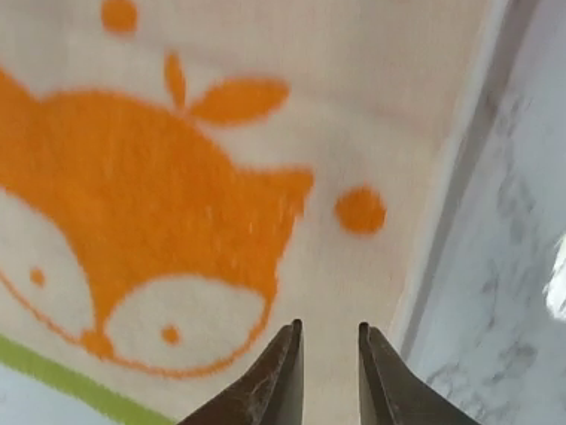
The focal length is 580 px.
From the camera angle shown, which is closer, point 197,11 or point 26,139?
point 197,11

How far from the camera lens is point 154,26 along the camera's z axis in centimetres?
23.4

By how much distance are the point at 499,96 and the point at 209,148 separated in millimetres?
107

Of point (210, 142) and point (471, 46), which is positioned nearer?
point (471, 46)

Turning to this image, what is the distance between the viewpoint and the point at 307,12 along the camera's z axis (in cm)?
21.1

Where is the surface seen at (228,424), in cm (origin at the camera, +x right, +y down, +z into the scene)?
(-0.8, 3.1, 8.5)

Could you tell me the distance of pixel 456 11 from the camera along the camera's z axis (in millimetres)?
193

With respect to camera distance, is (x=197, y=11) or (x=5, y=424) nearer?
(x=197, y=11)

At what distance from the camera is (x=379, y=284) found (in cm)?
21.0

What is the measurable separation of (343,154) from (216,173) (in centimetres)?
5.0

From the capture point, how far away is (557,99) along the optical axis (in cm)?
18.3

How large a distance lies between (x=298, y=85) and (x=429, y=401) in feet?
0.479

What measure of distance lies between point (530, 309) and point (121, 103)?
0.173 m

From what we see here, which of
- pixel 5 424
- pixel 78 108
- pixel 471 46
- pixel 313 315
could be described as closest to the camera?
pixel 471 46

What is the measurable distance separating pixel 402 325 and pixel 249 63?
0.112 meters

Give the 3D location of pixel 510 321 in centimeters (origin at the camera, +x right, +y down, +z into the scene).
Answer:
(7.9, 3.8, 19.5)

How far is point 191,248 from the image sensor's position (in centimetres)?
23.3

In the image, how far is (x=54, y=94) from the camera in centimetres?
25.2

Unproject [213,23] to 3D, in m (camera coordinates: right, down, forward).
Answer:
(-0.025, -0.070, 0.225)

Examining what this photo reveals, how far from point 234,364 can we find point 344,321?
0.162ft

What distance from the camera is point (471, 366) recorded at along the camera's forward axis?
0.201 m

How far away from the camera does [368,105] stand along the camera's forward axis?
0.206 meters

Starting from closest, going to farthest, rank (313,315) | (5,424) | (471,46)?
(471,46) < (313,315) < (5,424)
